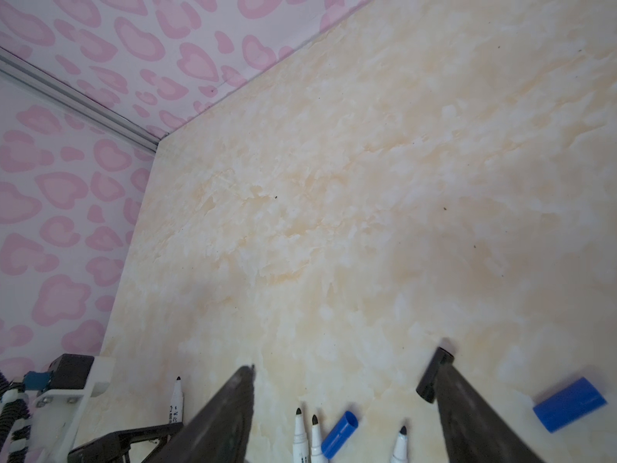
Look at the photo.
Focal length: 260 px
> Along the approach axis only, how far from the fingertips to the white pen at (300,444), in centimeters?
Approximately 6.1 centimeters.
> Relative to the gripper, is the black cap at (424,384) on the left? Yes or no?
no
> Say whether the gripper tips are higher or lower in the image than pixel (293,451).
The gripper tips are higher in the image.
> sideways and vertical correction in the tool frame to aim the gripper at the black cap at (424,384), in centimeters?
To line the gripper up with the black cap at (424,384) in its own frame, it should move 6.0 centimeters to the right and 8.8 centimeters down.
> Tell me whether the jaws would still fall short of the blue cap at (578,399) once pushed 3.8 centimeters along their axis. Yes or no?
no
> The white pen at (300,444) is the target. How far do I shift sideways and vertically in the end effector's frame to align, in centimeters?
Shift 3.5 centimeters to the left and 16.4 centimeters down.
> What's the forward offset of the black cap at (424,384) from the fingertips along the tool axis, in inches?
It's 2.3 inches.
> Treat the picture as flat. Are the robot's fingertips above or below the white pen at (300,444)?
The robot's fingertips appear above the white pen at (300,444) in the picture.
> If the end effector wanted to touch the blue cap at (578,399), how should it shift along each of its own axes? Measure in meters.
Measured from the fingertips in gripper coordinates, the blue cap at (578,399) lies 0.133 meters to the right, 0.056 meters down and 0.027 meters forward.
